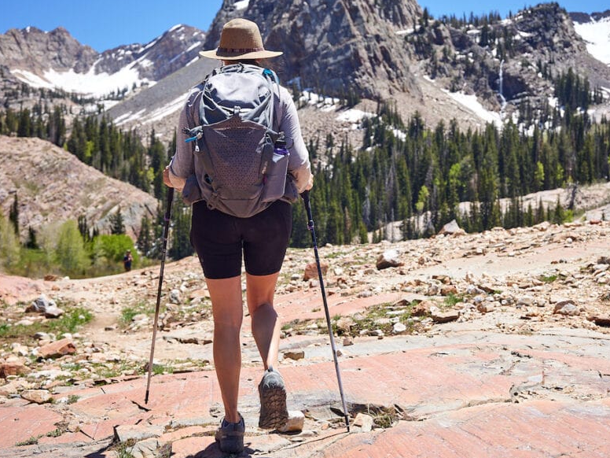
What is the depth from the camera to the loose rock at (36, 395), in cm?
505.9
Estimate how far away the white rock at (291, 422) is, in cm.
360.9
